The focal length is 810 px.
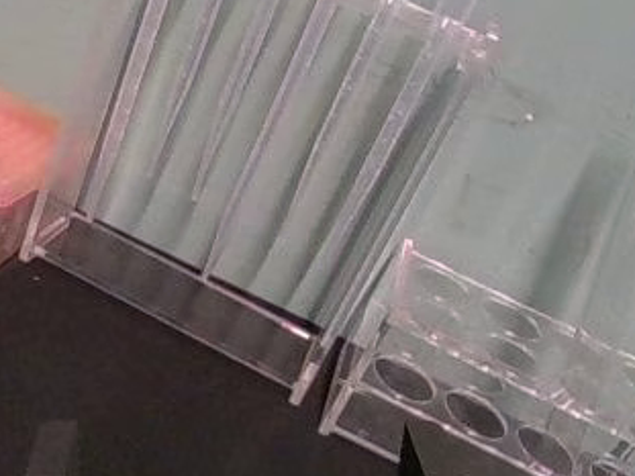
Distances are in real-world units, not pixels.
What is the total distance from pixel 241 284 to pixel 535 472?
171 millimetres

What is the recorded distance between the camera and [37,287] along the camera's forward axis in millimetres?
373

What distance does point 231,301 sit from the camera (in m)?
0.428

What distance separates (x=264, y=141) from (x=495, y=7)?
0.126 meters

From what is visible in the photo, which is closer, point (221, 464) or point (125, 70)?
point (221, 464)

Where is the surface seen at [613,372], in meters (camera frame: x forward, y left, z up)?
(0.414, -0.141, -0.064)

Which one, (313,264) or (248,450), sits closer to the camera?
(248,450)

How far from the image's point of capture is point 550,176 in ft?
1.298

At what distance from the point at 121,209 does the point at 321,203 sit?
112 mm

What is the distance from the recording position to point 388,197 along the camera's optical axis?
40.9 centimetres

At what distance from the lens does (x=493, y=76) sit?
0.380 metres

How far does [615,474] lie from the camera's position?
0.415 m

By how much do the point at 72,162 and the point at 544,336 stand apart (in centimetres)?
24.8

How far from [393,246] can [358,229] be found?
0.023 m

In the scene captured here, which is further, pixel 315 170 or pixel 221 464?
pixel 315 170

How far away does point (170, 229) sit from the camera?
1.440 ft

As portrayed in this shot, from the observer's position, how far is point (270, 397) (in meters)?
0.380

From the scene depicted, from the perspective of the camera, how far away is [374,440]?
1.232ft

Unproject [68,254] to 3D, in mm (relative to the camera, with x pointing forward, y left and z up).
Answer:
(397, 126, -9)

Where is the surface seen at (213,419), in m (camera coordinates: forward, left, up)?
(0.352, 0.046, -0.079)

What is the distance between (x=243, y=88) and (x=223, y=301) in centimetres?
11.2
